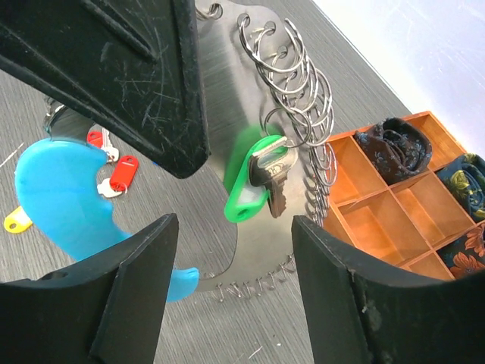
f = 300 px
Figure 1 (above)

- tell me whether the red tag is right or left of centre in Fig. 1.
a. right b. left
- b.
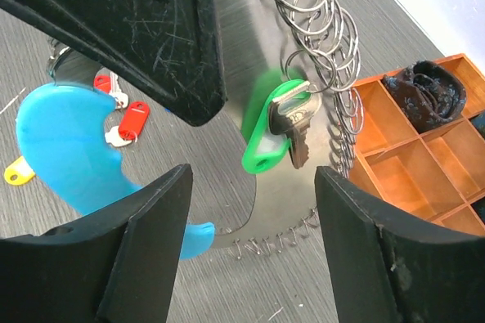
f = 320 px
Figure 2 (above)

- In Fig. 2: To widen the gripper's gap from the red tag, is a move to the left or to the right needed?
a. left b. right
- b.
